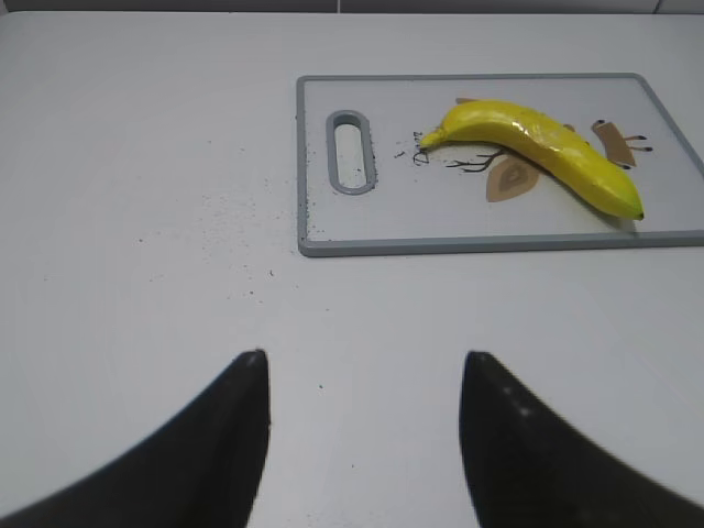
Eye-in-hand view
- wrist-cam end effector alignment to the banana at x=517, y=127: right by 0.136 metres, up by 0.007 metres
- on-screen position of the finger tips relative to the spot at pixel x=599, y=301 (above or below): below
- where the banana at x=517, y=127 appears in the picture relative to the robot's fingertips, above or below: above
